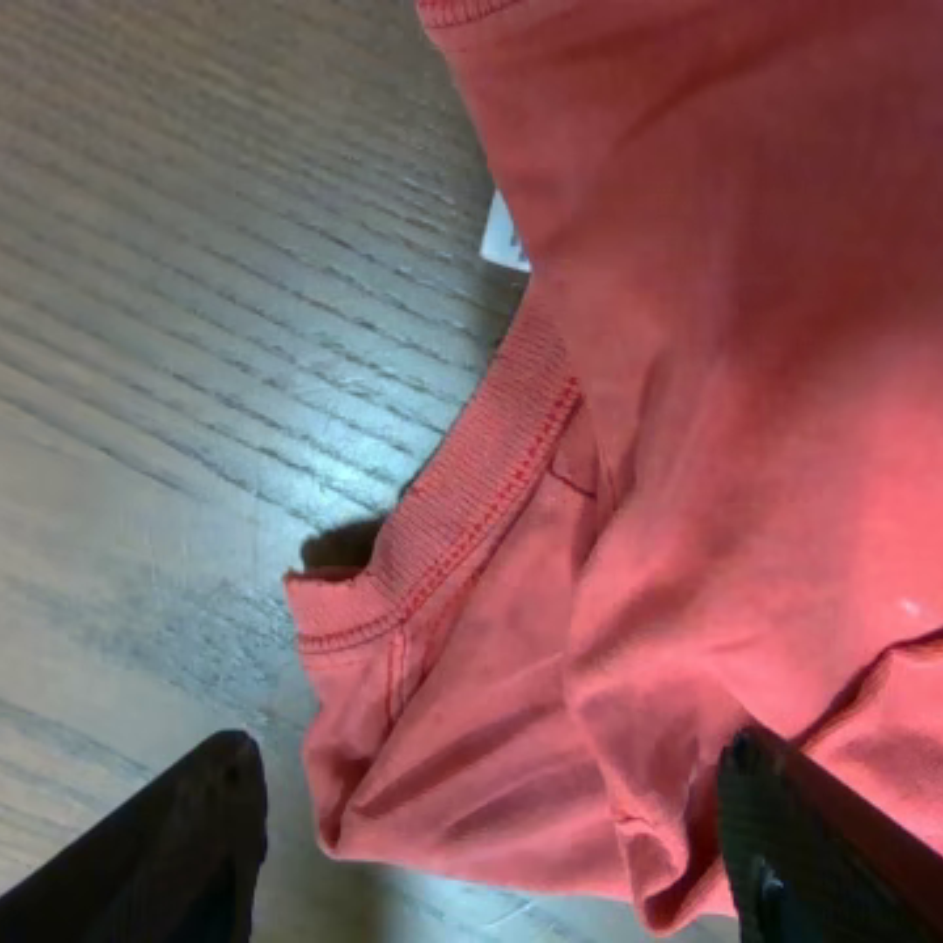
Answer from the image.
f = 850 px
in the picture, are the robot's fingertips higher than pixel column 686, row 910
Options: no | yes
yes
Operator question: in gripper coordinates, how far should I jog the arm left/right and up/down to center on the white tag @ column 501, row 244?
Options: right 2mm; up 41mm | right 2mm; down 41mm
right 2mm; up 41mm
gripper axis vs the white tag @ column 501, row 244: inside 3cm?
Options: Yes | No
No
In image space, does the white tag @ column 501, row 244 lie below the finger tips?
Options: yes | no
no
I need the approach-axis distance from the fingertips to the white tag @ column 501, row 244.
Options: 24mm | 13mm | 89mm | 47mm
89mm
